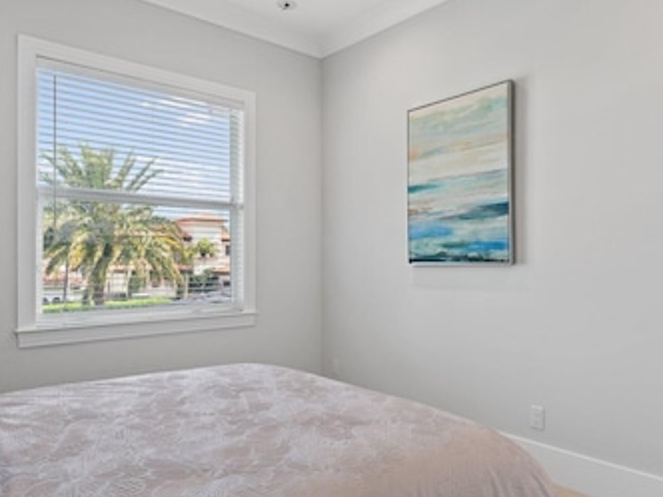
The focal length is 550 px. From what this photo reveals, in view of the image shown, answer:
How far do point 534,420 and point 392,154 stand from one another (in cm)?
183

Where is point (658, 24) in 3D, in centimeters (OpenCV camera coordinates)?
(144, -98, 235)

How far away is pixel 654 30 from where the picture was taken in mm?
2361

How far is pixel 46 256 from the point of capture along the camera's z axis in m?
3.11

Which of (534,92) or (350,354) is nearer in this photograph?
(534,92)

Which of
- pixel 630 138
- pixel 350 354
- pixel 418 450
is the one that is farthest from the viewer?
pixel 350 354

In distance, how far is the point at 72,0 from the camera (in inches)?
125

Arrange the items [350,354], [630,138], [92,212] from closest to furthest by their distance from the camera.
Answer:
[630,138] < [92,212] < [350,354]

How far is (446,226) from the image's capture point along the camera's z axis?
10.5 feet

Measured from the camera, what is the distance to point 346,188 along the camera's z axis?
3972mm

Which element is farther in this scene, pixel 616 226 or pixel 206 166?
pixel 206 166

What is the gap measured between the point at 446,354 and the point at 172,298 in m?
1.75

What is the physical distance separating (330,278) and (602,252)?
2050mm

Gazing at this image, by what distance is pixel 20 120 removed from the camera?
2.98 metres

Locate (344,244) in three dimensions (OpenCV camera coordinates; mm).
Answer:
(106, -24, 3992)

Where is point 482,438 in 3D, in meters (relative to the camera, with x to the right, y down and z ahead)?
(0.42, 0.52, 1.48)

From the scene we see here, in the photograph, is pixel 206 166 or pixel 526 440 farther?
pixel 206 166

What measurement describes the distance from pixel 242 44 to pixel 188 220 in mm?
1245

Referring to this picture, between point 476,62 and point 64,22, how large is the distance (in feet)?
7.44

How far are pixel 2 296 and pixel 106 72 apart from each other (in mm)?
1347

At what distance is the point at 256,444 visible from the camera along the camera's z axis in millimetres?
1455

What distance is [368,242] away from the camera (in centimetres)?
379

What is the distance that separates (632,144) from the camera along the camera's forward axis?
7.97 feet
